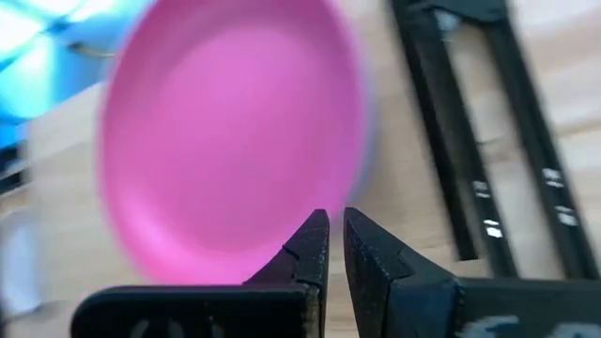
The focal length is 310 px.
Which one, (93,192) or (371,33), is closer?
(371,33)

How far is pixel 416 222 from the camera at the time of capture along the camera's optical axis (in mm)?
178

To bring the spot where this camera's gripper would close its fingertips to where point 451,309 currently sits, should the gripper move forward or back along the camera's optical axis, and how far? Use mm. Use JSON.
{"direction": "back", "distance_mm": 69}

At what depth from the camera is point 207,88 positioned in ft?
0.70

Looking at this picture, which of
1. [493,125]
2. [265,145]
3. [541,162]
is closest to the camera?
[265,145]

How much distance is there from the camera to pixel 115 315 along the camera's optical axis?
0.116 ft

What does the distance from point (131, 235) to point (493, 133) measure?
0.32 meters

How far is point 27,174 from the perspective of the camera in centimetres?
32.5

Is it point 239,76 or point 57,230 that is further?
point 57,230

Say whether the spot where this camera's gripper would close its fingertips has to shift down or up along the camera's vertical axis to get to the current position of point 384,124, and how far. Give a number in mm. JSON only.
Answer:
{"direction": "up", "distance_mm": 46}

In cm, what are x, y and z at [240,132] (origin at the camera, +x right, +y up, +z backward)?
(-4.4, 2.4, -20.4)

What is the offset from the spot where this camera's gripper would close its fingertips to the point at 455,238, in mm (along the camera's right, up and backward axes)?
(61, -15, -36)

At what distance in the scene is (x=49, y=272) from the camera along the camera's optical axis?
308 millimetres

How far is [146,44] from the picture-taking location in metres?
0.21

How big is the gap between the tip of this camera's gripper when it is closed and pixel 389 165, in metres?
0.09

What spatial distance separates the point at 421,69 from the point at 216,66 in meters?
0.14

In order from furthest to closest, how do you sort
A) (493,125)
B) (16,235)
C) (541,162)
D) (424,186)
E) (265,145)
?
(16,235)
(493,125)
(541,162)
(265,145)
(424,186)

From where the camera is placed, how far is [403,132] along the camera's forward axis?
0.596ft

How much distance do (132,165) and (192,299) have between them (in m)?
0.23

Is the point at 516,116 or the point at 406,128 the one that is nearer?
the point at 406,128

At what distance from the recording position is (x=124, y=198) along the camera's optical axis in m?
0.22

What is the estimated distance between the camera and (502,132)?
0.29m

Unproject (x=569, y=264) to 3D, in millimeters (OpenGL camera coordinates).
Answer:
(223, -81, -256)

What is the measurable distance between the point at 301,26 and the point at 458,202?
5.06 inches

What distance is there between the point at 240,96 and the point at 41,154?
0.26 meters

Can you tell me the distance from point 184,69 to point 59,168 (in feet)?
0.64

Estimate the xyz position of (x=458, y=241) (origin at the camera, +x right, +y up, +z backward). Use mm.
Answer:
(73, -35, -145)
